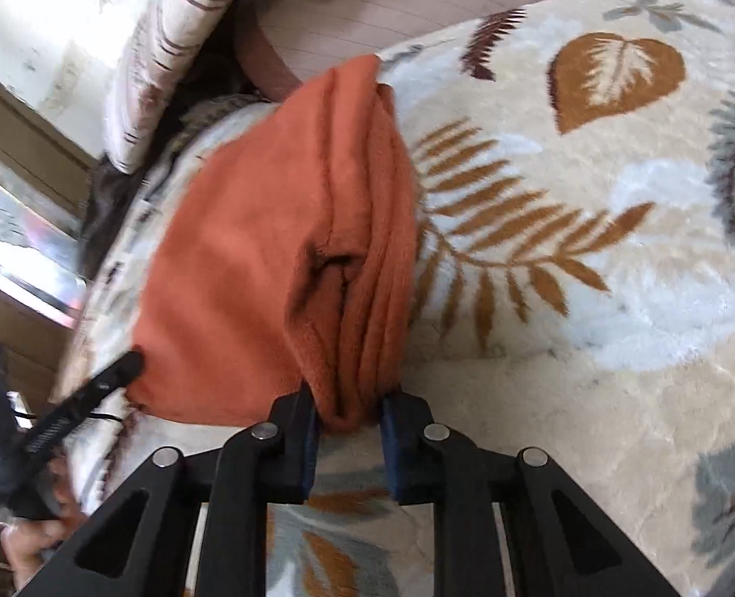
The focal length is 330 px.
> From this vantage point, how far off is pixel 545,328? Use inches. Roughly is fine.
5 inches
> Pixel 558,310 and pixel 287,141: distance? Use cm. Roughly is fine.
20 centimetres
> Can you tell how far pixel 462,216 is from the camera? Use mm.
164 millimetres
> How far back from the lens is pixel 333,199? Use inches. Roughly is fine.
6 inches
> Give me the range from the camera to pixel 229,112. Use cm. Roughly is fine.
47 centimetres
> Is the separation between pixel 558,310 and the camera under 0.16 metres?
yes
